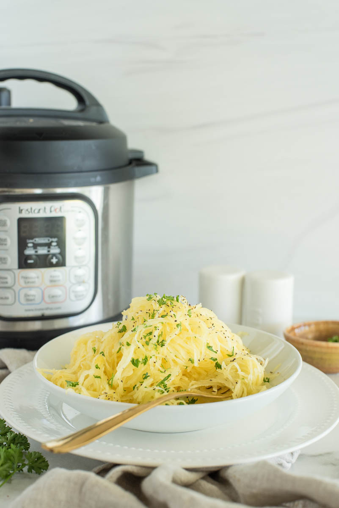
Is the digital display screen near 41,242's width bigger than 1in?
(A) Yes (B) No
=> (A) Yes
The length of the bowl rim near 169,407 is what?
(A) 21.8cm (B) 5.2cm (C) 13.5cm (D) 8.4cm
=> (A) 21.8cm
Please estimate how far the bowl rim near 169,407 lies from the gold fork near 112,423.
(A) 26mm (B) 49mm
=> (B) 49mm
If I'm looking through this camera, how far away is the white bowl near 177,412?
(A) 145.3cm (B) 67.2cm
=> (B) 67.2cm
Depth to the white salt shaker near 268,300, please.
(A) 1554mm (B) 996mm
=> (B) 996mm
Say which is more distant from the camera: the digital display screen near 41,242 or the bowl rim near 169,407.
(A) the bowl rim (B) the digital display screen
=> (B) the digital display screen
